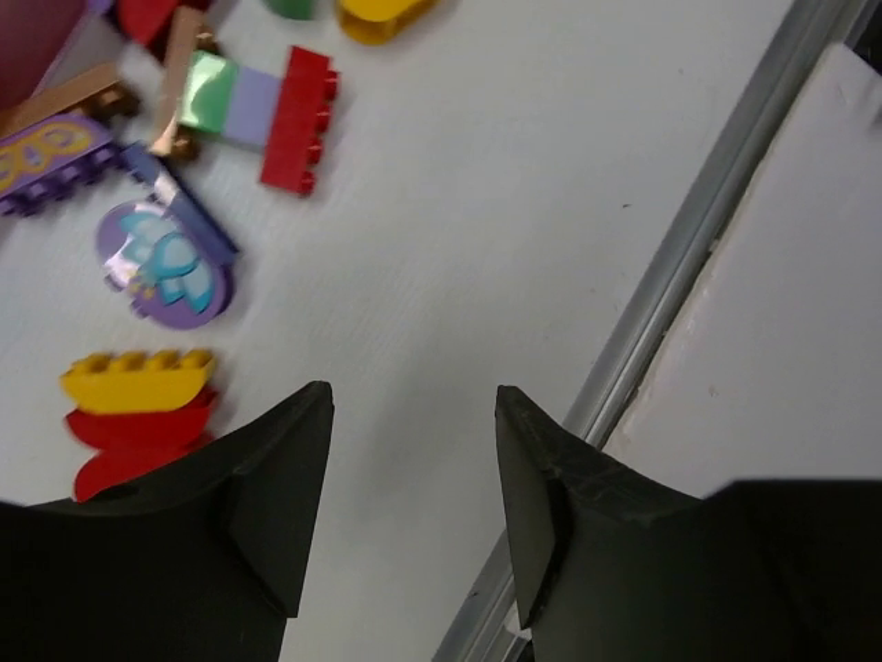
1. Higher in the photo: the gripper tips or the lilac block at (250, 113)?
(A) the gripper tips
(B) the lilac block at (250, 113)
(B)
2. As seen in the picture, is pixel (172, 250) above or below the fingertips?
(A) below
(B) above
(B)
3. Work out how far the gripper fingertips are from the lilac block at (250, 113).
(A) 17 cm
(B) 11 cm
(A)
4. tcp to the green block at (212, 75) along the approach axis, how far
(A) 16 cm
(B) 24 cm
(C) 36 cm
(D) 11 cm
(A)
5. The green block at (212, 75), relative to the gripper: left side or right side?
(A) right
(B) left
(B)
